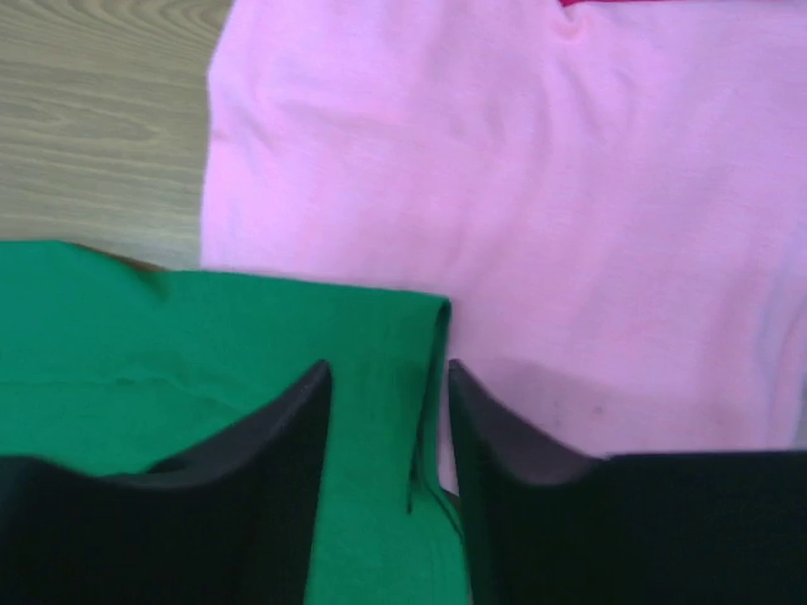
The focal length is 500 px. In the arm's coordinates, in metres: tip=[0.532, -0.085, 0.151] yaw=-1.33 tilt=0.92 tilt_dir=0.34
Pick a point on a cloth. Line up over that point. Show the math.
Cloth: pixel (581, 170)
Where the gripper would land: (411, 356)
Gap right in the picture: about 0.073 m
Gap up in the picture: about 0.078 m
Picture right, in the arm's axes = (cos(yaw), sin(yaw)) = (cos(-1.33), sin(-1.33)) = (0.238, -0.971)
Picture up, in the arm's axes = (-sin(yaw), cos(yaw)) = (0.971, 0.238)
Move = gap right * picture right + gap up * picture up = 0.073 * (0.238, -0.971) + 0.078 * (0.971, 0.238) = (0.093, -0.052) m
New position = tip + move = (0.532, -0.085) + (0.093, -0.052) = (0.625, -0.137) m
Length of the move = sqrt(0.093^2 + (-0.052)^2) = 0.107 m
Lined up already (within 0.02 m)? 0.107 >= 0.02, so no
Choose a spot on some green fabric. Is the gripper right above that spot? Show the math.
Green fabric: pixel (127, 364)
Where the gripper would land: (411, 356)
Gap right in the picture: about -0.178 m
Gap up in the picture: about -0.009 m
Picture right, in the arm's axes = (cos(yaw), sin(yaw)) = (cos(-1.33), sin(-1.33)) = (0.238, -0.971)
Picture up, in the arm's axes = (-sin(yaw), cos(yaw)) = (0.971, 0.238)
Move = gap right * picture right + gap up * picture up = -0.178 * (0.238, -0.971) + (-0.009) * (0.971, 0.238) = (-0.051, 0.171) m
New position = tip + move = (0.532, -0.085) + (-0.051, 0.171) = (0.481, 0.086) m
Length of the move = sqrt((-0.051)^2 + 0.171^2) = 0.178 m
Lined up (within 0.02 m)? 0.178 >= 0.02, so no
